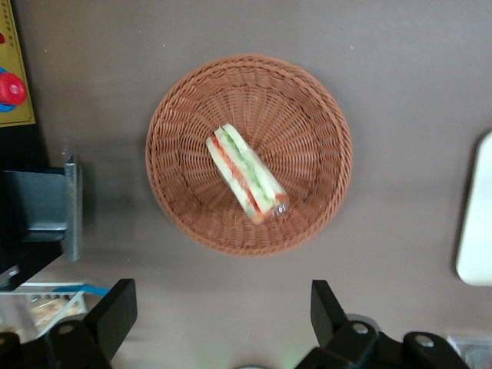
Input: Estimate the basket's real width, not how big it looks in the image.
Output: 29.1 cm.
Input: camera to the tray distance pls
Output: 47.4 cm.
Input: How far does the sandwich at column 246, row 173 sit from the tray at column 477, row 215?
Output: 38.4 cm.
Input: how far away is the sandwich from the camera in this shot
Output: 38.7 cm.
